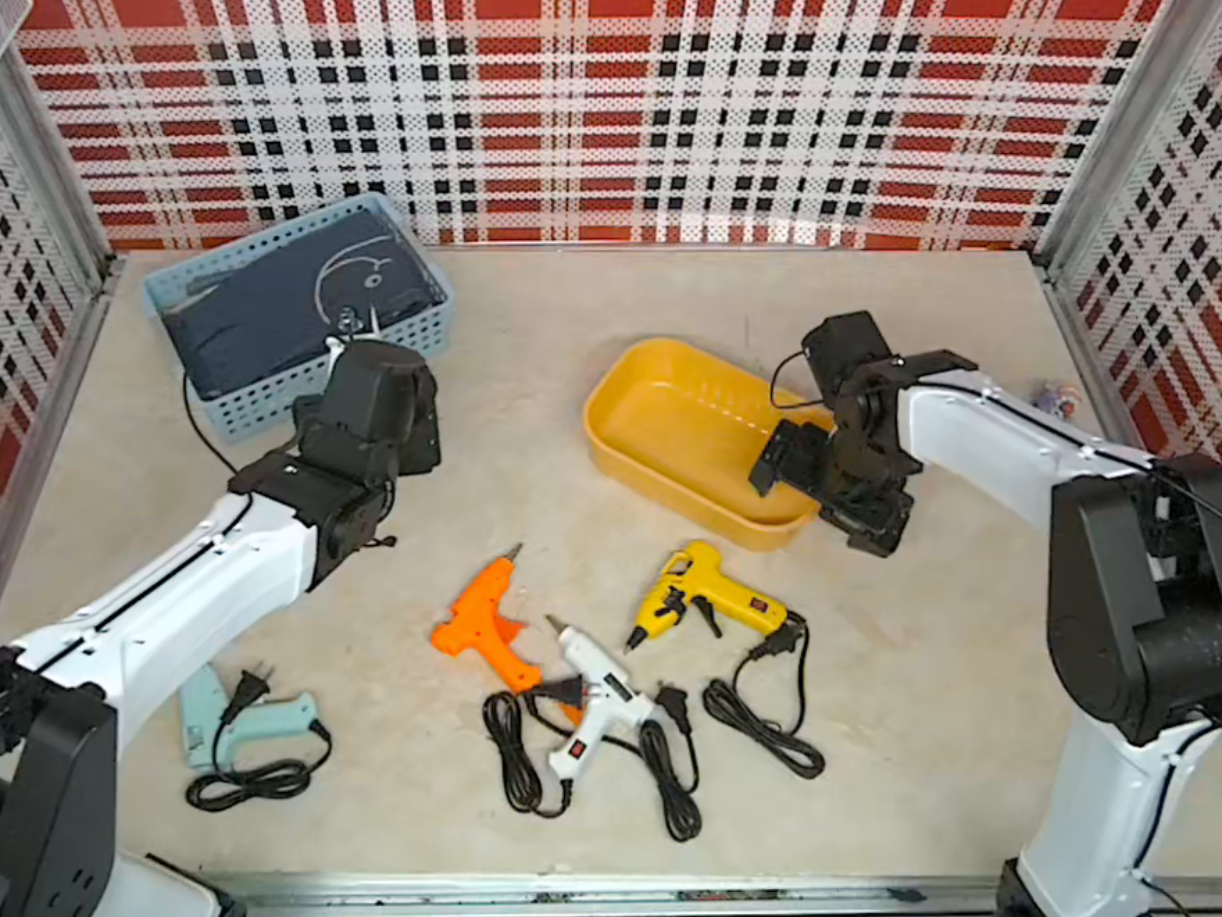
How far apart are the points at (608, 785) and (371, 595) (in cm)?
28.0
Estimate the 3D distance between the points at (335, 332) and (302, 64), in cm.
44.8
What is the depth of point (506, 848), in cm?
82.3
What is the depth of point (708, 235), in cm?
128.0
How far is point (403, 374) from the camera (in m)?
0.683
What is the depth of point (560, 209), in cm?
126.6
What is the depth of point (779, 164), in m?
1.212
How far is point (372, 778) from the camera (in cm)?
85.1
